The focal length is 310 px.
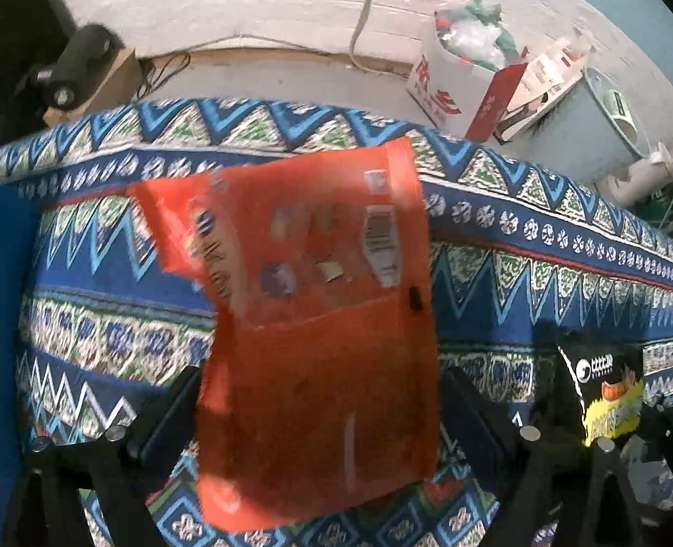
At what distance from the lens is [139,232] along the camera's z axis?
113mm

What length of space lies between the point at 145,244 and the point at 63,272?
53 mm

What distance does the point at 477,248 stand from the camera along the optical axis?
0.461 feet

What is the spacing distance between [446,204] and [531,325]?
0.275 feet

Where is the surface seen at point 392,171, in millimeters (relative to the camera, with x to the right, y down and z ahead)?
(23, -41, 116)

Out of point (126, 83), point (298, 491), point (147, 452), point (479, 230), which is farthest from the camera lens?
point (126, 83)

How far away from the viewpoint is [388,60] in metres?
0.604

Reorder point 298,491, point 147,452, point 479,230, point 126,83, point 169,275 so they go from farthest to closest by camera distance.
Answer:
point 126,83 > point 479,230 > point 169,275 > point 298,491 > point 147,452

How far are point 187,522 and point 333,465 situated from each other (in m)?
0.081

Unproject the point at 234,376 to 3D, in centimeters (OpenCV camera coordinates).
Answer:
(-3.4, 3.5, 9.6)

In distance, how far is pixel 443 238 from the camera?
13.9cm

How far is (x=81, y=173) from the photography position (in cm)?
11.7

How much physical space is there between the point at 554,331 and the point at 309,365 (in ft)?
0.481

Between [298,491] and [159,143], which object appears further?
[159,143]

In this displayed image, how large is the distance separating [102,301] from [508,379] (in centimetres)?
20.2

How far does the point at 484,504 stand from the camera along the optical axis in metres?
0.126

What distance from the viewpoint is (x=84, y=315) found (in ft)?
0.328

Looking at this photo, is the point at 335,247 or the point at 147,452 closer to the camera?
the point at 147,452

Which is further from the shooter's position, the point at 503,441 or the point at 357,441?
the point at 357,441

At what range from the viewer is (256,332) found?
101 mm

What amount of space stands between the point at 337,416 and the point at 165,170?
0.127m

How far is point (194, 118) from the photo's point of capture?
0.122m

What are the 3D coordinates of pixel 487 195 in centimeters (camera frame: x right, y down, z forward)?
(7.5, -3.9, 13.6)
